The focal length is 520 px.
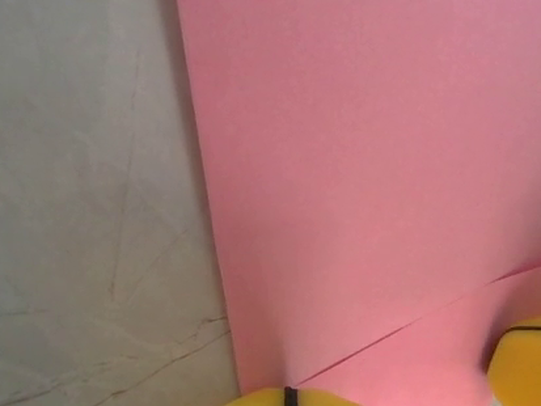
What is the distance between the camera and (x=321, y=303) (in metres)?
0.09

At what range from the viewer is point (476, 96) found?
0.10m

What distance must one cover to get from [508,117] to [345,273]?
1.86 inches

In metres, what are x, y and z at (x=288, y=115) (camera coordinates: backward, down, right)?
(-0.081, -0.014, 0.003)

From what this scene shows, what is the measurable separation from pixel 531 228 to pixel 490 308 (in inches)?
0.81

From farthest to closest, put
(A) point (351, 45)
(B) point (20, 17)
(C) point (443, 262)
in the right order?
(C) point (443, 262)
(A) point (351, 45)
(B) point (20, 17)

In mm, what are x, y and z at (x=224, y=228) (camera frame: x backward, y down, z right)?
(-81, 4, -7)

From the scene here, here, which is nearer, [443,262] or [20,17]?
[20,17]

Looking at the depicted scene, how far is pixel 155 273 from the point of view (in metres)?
0.08

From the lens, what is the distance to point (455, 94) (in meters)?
0.10

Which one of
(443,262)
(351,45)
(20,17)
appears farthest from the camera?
(443,262)

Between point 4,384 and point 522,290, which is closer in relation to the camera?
point 4,384

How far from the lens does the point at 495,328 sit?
119 millimetres

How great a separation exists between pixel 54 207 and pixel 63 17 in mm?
24

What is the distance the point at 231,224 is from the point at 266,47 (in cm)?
2.7

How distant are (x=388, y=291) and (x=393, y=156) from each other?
0.087ft

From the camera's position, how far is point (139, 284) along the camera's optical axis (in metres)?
0.08

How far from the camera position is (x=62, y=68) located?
66mm

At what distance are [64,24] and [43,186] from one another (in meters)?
0.02

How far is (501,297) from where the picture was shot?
4.59 inches

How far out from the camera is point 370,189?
3.61 inches

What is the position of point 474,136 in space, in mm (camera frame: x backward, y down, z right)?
(-100, -13, 40)

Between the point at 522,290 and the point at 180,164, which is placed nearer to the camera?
the point at 180,164
